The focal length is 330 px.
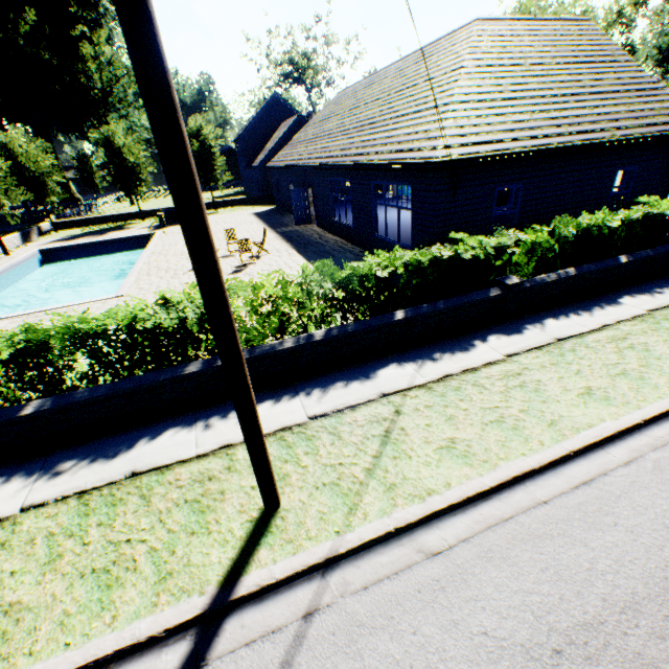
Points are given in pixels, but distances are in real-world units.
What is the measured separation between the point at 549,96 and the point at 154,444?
14.7 m

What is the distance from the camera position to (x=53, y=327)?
18.5 ft

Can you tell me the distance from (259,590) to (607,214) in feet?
36.6

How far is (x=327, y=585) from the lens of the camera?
135 inches

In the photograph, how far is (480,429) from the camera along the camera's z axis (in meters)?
4.95

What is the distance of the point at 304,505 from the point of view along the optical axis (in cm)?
412

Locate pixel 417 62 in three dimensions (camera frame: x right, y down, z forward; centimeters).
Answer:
(368, -1206, 1481)

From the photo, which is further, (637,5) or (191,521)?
(637,5)

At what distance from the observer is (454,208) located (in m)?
9.73

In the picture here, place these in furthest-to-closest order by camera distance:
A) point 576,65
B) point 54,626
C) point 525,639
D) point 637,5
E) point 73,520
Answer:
point 637,5, point 576,65, point 73,520, point 54,626, point 525,639

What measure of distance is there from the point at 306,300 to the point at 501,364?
3915mm

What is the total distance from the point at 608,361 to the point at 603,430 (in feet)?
6.61

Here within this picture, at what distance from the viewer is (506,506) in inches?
157

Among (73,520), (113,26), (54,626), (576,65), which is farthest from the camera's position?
(113,26)

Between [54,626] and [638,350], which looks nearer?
[54,626]

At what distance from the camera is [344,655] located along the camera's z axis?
9.64 ft

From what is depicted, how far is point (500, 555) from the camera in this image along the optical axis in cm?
353

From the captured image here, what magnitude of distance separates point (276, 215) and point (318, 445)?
24.6m

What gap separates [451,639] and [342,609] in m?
1.00

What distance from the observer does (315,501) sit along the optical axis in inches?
164

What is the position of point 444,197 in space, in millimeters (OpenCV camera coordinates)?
(3124, -3894, 9477)

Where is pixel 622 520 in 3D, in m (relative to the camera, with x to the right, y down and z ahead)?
(3.22, 2.07, 3.73)

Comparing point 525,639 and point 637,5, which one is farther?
point 637,5
